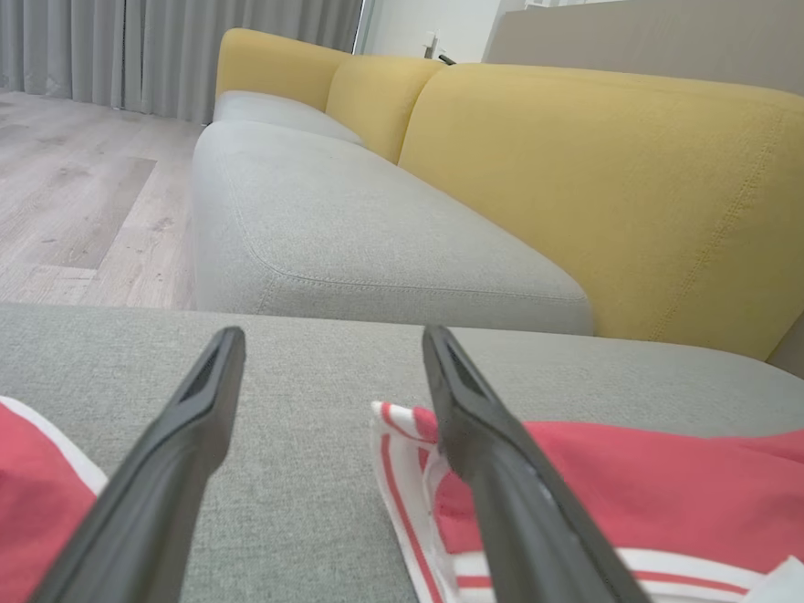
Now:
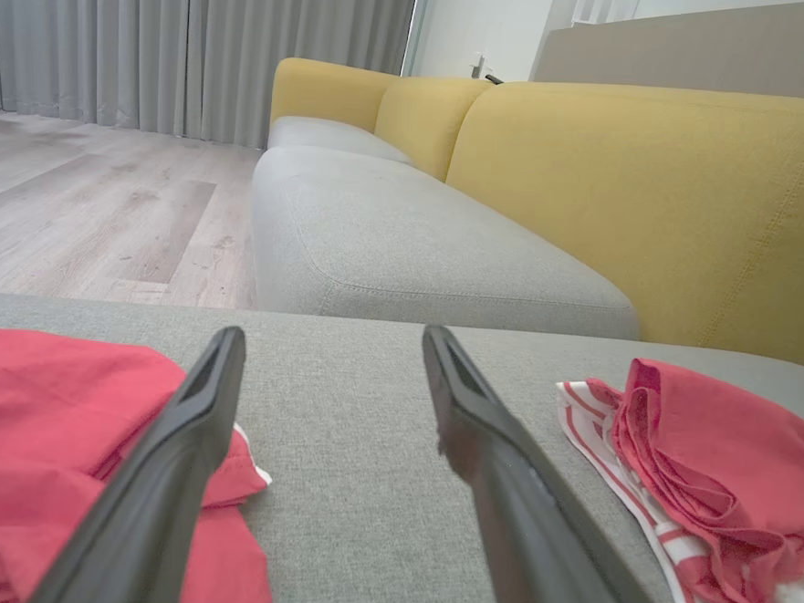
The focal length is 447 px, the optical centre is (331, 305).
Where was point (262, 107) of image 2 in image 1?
[207, 80]
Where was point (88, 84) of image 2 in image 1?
[14, 47]
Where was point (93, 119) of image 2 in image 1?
[20, 86]
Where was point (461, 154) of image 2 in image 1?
[414, 136]
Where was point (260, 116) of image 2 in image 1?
[205, 89]
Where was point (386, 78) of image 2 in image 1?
[338, 55]
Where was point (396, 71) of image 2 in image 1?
[348, 48]
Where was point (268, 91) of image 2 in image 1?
[214, 64]
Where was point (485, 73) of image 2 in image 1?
[438, 53]
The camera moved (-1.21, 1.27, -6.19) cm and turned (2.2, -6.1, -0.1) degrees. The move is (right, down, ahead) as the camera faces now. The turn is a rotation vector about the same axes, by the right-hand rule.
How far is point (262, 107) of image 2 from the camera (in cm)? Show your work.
In image 1: (207, 80)
Lens distortion: small
Corrected for the turn = (207, 80) rotated by (-2.2, 6.1, 0.1) degrees = (259, 106)
Disparity in x = 259 - 262 = -3 px, too small to triangulate
Depth by eye ≈ 337.2 cm
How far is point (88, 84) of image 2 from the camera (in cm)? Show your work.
In image 1: (14, 47)
Lens distortion: too large to triangulate
Depth by eye ≈ 313.4 cm
